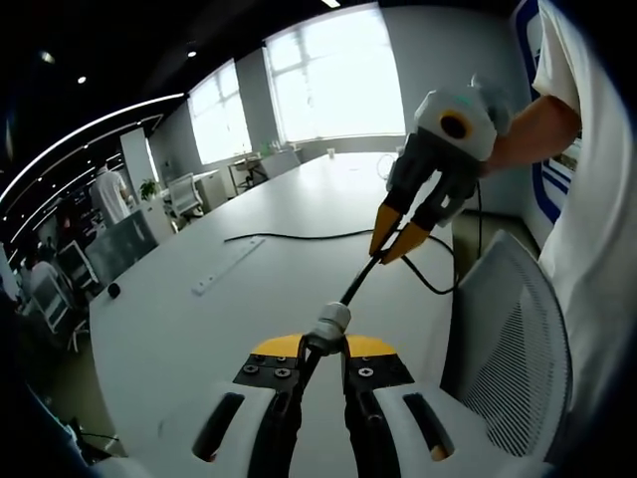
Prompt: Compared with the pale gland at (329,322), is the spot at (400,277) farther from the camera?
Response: Yes.

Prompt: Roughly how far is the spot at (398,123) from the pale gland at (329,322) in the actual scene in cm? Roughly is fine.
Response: 250 cm.

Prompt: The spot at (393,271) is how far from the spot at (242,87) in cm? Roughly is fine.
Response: 353 cm.

